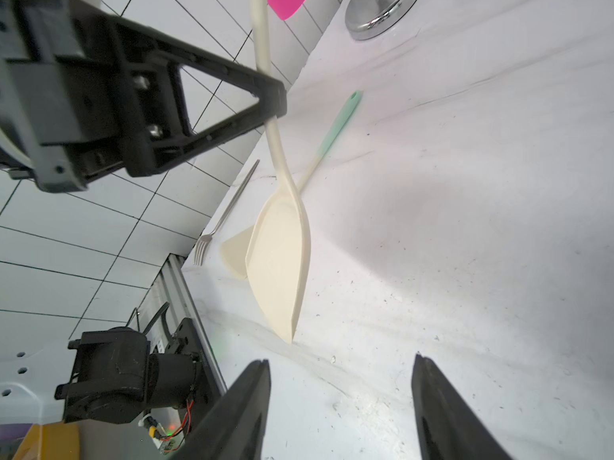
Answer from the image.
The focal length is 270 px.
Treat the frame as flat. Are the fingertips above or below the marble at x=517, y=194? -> In the frame, the fingertips are below the marble at x=517, y=194.
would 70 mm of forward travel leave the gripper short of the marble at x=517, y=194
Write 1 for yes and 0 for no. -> 1
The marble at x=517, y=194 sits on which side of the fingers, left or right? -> Right, I think.
